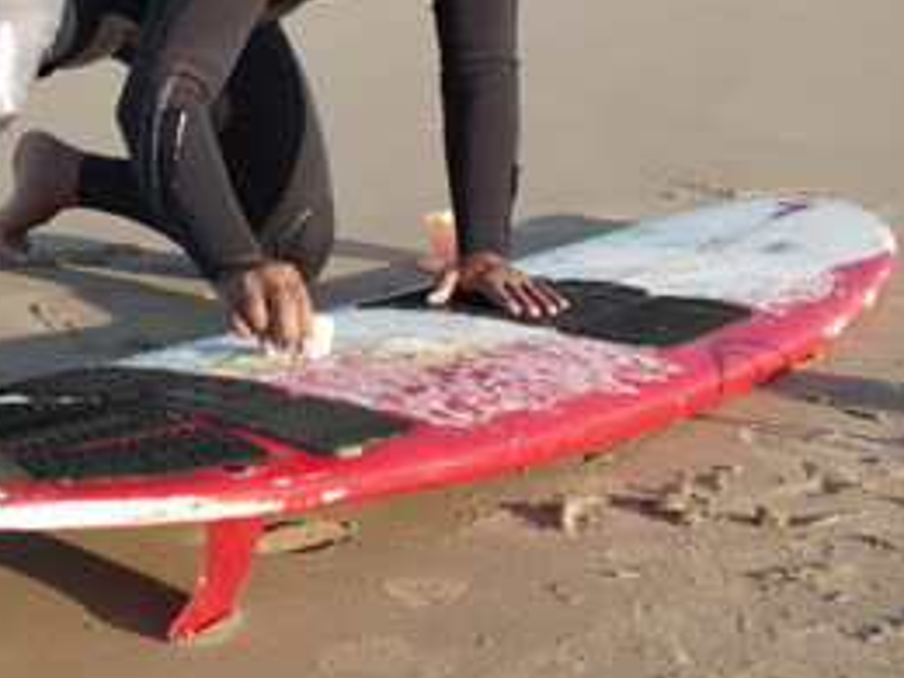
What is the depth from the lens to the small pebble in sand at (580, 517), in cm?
243.4
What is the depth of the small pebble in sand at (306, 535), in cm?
233.2
